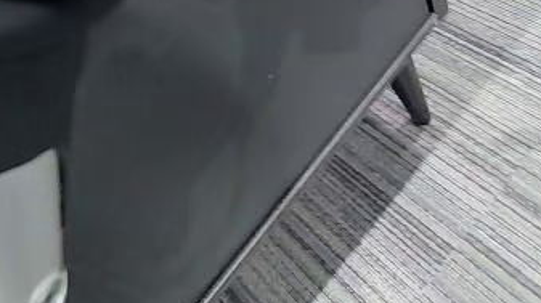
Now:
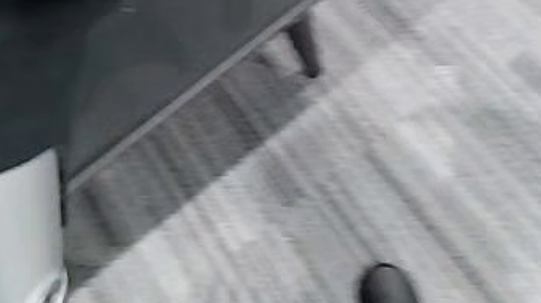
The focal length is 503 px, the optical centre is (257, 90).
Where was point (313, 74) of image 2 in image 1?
[423, 121]
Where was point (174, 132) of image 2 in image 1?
[296, 209]
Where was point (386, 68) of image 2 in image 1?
[497, 98]
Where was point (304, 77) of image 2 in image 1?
[412, 127]
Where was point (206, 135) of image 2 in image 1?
[329, 208]
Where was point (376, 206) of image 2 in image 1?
[535, 244]
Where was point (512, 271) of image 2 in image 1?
out of view
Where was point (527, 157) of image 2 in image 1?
out of view
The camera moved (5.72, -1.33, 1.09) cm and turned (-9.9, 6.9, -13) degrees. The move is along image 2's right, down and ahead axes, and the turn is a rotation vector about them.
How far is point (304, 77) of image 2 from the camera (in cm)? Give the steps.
In image 1: (412, 127)
Lens distortion: small
With the camera's turn undone = (412, 127) rotated by (9.9, -6.9, 13) degrees = (346, 67)
Shift in x = 346 − 304 = 42 px
Pixels from centre = 346 − 257 = 89 px
Depth = (focal length × move right − pixels from centre × move ahead) / shift = (503 × 5.72 − 89 × 1.09) / 42 = (2877.16 − 97.01) / 42 = 2780.15 / 42 = 66.2 cm
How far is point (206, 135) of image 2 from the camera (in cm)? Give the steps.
In image 1: (329, 208)
Lens distortion: small
With the camera's turn undone = (329, 208) rotated by (9.9, -6.9, 13) degrees = (250, 125)
Shift in x = 250 − 206 = 44 px
Pixels from centre = 250 − 257 = -7 px
Depth = (focal length × move right − pixels from centre × move ahead) / shift = (503 × 5.72 − (-7) × 1.09) / 44 = (2877.16 − (-7.63)) / 44 = 2884.79 / 44 = 65.6 cm
